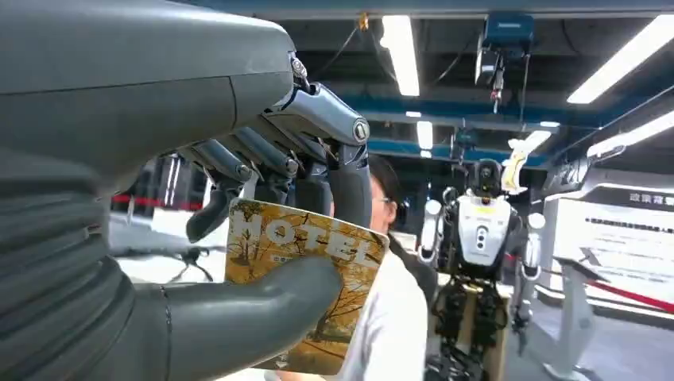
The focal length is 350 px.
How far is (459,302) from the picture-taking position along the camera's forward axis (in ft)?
7.28

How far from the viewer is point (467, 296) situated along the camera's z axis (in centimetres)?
219.0

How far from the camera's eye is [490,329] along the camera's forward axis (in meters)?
2.16

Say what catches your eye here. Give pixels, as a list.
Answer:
- hotel card (351, 298)

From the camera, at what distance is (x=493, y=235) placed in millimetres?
1992

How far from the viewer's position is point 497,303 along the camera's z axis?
2.13 meters
